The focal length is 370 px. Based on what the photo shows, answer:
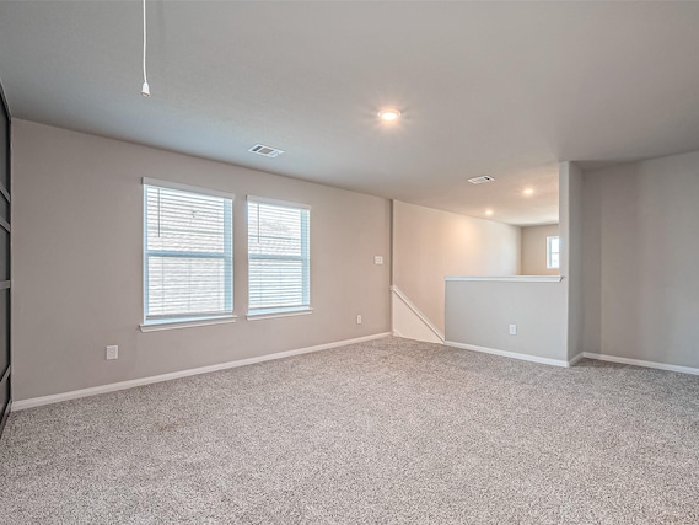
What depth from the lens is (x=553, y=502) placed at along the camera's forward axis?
1.75 meters

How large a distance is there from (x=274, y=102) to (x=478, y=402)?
281 centimetres

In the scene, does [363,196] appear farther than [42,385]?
Yes

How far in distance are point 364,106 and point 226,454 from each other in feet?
8.14

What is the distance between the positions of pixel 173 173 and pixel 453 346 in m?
4.14

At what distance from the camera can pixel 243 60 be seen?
2155mm

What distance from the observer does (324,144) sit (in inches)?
138

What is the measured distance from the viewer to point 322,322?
5.03 metres

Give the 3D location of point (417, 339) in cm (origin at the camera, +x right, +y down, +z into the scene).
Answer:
(104, 119, 573)

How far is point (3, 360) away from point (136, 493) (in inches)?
66.8

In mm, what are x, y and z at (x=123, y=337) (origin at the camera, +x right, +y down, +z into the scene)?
(-2096, 695, 3449)

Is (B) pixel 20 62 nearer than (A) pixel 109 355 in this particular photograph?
Yes

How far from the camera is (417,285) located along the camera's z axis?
6674 mm

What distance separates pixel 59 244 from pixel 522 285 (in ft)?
15.9

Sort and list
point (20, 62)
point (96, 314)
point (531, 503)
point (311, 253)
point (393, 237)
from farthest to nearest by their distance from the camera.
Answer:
point (393, 237) > point (311, 253) > point (96, 314) > point (20, 62) > point (531, 503)

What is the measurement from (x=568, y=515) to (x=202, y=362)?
3.41 m

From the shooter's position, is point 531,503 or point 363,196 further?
point 363,196

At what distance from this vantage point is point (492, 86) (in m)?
2.42

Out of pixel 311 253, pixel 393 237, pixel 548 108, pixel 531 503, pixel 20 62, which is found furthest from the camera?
pixel 393 237

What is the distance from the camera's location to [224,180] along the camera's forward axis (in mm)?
4131

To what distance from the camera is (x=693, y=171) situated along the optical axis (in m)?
3.85

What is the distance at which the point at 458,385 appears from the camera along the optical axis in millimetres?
3489

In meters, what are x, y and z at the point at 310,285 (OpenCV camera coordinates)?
(-0.52, 0.31, 4.91)
